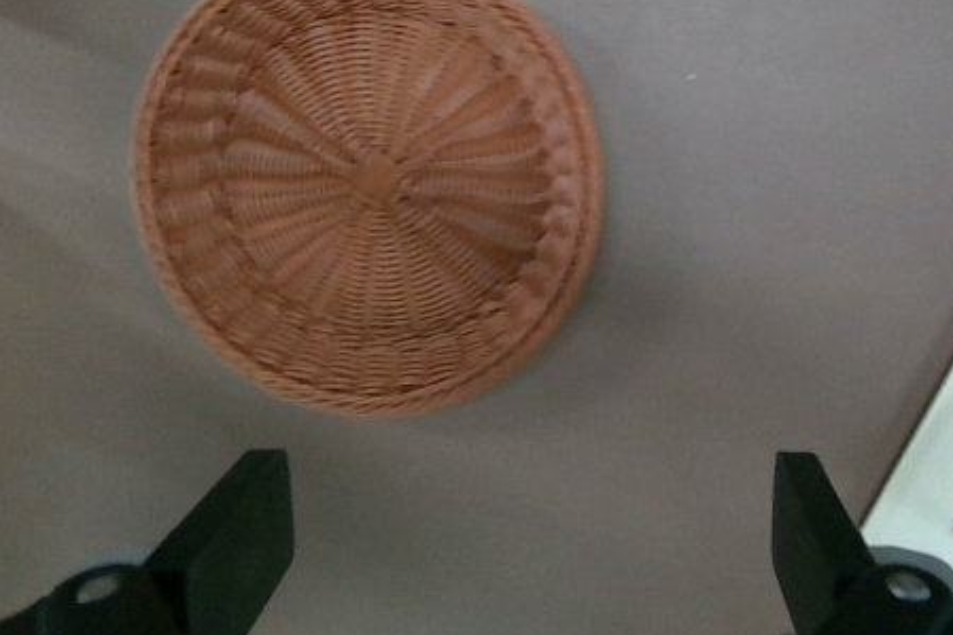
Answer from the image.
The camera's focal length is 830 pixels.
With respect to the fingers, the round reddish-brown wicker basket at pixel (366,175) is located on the left.
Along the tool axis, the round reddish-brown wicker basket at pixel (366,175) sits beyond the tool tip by 39 cm.
